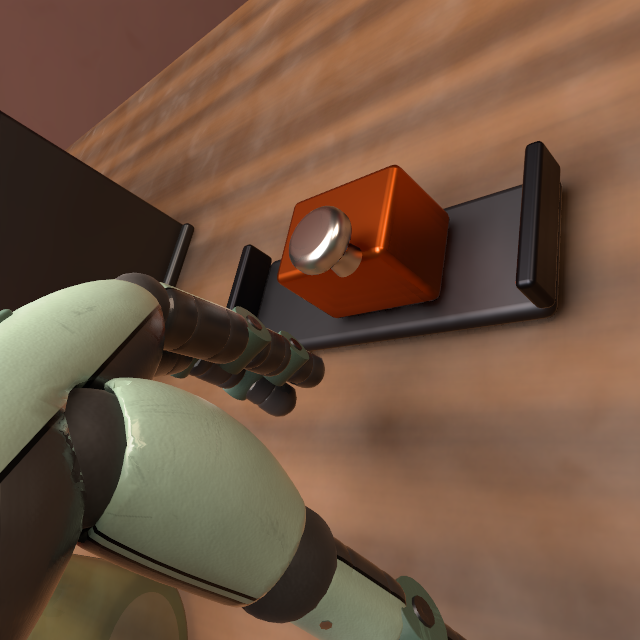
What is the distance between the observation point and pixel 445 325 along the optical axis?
0.20 metres

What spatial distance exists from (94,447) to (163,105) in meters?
0.54

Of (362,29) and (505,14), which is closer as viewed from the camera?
(505,14)

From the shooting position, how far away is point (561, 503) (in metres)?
0.15

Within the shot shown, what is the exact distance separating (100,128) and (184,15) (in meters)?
0.49

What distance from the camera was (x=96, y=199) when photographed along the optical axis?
33.8 centimetres

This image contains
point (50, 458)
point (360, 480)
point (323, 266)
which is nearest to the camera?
point (50, 458)

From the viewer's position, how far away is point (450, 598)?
162 millimetres

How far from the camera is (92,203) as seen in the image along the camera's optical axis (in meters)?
0.34

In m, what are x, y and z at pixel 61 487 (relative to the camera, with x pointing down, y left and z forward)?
(0.019, 0.029, 0.065)

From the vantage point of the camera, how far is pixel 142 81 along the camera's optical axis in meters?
0.96

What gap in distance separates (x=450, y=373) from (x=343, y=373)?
0.05 metres

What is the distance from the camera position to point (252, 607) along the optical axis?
0.09 m

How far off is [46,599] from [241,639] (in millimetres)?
167

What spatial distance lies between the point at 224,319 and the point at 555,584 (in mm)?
106

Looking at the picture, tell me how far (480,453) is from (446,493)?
1.6cm

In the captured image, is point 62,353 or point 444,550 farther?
point 444,550

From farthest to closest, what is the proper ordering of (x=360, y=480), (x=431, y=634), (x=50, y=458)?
1. (x=360, y=480)
2. (x=431, y=634)
3. (x=50, y=458)

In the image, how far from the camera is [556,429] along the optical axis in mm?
161

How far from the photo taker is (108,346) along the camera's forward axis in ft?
0.29

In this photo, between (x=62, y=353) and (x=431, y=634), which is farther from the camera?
(x=431, y=634)

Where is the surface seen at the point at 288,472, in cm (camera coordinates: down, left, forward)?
(6.0, 1.2, 22.7)

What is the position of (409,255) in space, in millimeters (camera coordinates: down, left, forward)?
(-21, -29, 185)
